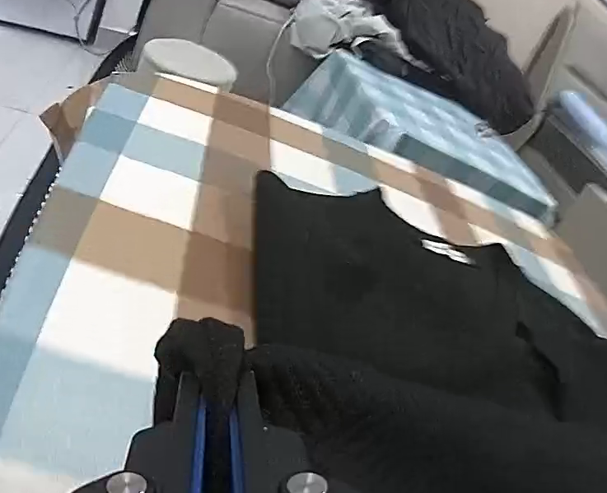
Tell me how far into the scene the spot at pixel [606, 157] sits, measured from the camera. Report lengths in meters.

around 2.575m

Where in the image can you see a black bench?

not in view

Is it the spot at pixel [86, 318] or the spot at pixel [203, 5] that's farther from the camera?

the spot at pixel [203, 5]

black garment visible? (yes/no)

yes

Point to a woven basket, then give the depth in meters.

can't see any woven basket

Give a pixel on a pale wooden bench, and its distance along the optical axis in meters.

not in view

